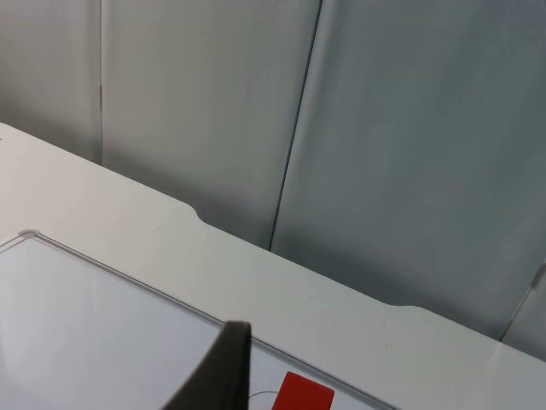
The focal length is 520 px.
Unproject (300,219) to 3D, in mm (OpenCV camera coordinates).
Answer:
(47, -2, 871)

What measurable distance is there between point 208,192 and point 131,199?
135mm

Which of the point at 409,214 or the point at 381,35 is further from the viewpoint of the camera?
the point at 409,214

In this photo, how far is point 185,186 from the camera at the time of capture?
0.968m

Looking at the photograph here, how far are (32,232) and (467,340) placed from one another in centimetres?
65.0

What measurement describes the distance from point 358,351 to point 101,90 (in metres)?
0.653

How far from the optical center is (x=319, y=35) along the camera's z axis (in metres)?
0.720

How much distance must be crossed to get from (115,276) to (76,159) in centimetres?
35.9

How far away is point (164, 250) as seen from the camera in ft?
2.609

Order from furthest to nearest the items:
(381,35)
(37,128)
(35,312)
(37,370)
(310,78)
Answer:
(37,128)
(310,78)
(381,35)
(35,312)
(37,370)

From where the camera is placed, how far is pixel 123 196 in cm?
90.4

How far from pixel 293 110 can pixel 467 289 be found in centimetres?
37.5

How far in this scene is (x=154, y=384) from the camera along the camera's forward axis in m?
0.580

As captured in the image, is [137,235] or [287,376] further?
[137,235]

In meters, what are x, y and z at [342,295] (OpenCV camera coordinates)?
(0.106, 0.114, 0.788)

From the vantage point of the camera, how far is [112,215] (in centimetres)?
84.8

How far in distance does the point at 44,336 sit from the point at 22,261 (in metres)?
0.147

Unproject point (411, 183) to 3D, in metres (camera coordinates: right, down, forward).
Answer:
(0.200, -0.053, 0.749)

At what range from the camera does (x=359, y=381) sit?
0.646m

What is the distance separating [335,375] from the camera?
646 mm

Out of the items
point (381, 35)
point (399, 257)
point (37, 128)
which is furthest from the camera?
point (37, 128)

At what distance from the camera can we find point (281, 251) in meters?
0.923

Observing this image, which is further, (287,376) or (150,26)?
(150,26)
